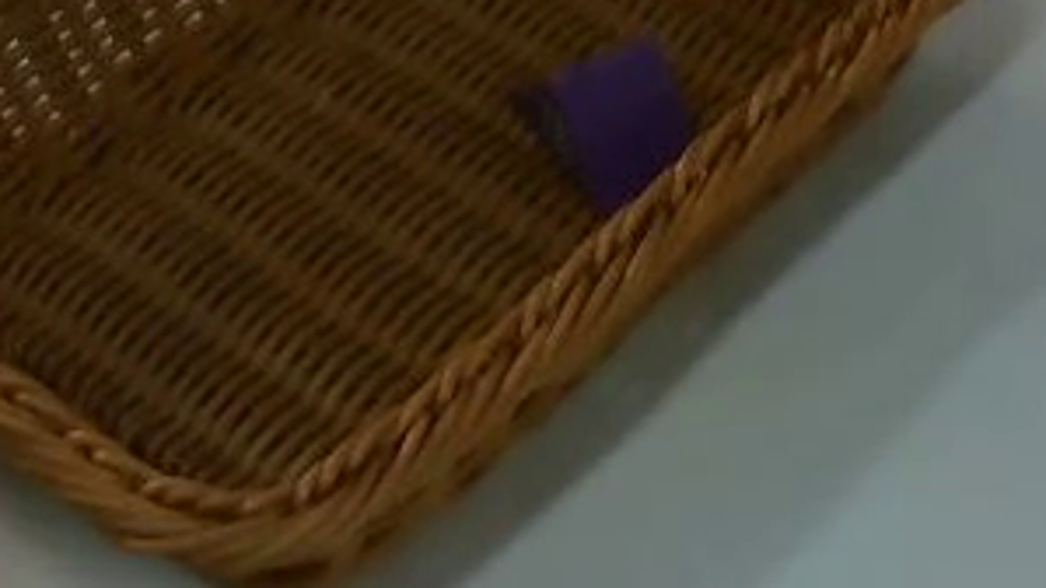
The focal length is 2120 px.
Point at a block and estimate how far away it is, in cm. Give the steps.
Location: (617, 113)
Edges: (557, 157), (677, 85)
Size in the image = sqrt((677 - 557)^2 + (157 - 85)^2) = 140 px
True size ≈ 3.4 cm
Depth = focal length * true size / size in the image = 2120 * 3.4 / 140 = 51.5 cm
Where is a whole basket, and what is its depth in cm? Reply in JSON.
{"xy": [19, 393], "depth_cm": 42.9}
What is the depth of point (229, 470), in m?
0.484
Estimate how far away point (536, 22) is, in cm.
58.2
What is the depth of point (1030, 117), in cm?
55.9
